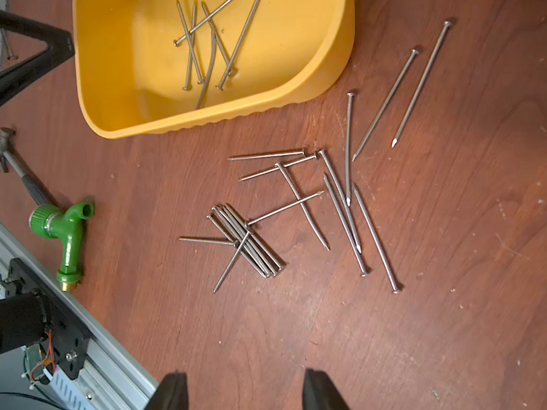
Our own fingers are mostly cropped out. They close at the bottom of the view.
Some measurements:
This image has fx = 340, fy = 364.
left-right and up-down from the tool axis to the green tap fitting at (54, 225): 23 centimeters to the left and 12 centimeters down.
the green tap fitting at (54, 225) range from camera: 41 centimeters.
